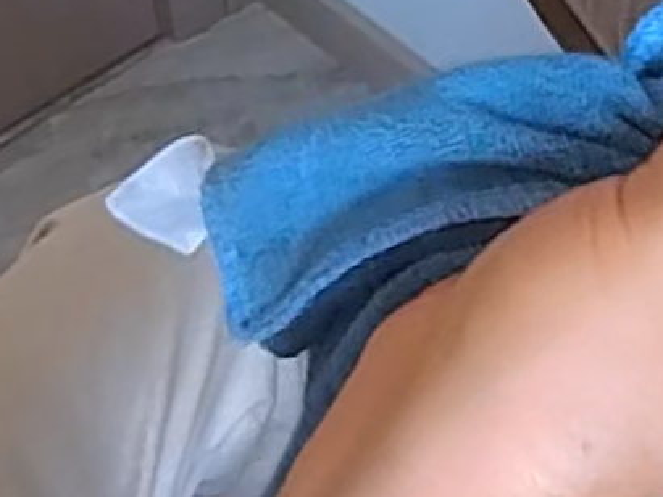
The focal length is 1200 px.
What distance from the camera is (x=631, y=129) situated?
0.690 ft

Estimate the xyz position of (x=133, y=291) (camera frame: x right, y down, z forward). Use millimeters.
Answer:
(-90, 19, 550)

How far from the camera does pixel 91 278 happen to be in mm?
563

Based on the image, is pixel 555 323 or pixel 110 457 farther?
pixel 110 457

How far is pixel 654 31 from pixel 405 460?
88 millimetres

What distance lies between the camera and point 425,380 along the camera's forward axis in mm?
196

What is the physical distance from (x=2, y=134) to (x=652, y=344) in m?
1.097

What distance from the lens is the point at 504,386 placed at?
7.45 inches

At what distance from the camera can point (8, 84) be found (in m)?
1.214

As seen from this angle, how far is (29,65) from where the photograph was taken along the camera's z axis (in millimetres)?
1215

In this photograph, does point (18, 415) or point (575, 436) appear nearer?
point (575, 436)

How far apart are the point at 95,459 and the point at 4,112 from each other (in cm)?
72.9

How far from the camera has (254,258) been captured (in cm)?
26.2

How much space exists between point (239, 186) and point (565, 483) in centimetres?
10.1

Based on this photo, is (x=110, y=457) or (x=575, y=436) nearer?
(x=575, y=436)

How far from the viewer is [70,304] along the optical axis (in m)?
0.555

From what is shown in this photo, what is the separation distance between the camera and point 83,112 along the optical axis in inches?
48.11

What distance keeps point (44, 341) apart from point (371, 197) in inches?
13.36

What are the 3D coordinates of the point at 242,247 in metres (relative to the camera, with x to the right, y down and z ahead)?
(-0.019, 0.000, 0.263)

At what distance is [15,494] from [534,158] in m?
0.396

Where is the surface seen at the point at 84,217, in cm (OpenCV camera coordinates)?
(-12.0, -1.5, 59.5)
